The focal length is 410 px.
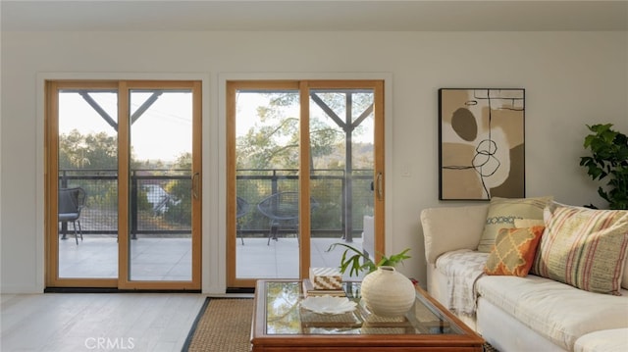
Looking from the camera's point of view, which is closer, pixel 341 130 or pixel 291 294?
pixel 291 294

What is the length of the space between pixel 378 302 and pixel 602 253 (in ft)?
4.01

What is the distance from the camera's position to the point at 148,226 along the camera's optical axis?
371cm

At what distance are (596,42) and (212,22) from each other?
133 inches

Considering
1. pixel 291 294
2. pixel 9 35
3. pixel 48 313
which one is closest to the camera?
pixel 291 294

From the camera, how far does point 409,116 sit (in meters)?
3.65

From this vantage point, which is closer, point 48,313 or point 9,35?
point 48,313

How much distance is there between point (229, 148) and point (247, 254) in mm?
978

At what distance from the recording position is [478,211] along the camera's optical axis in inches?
131

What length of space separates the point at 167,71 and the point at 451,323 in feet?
10.0

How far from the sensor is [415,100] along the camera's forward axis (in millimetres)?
3654

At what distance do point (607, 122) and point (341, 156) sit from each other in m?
2.40

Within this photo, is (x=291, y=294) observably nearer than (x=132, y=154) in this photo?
Yes

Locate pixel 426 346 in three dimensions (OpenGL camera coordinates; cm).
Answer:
(44, -67, -160)

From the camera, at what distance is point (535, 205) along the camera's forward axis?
3.11 m

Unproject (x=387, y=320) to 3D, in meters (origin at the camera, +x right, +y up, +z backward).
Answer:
(0.33, -0.65, -1.85)

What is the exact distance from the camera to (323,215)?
3.71 metres

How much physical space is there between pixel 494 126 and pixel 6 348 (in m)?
3.89

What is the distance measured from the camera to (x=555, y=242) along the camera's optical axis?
92.3 inches

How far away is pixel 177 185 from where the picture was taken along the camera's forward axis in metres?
3.70

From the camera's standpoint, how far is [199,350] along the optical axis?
242 cm

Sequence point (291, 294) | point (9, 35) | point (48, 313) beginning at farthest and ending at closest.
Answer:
point (9, 35)
point (48, 313)
point (291, 294)

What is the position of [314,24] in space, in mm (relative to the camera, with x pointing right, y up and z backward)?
(4, 1287, -3465)
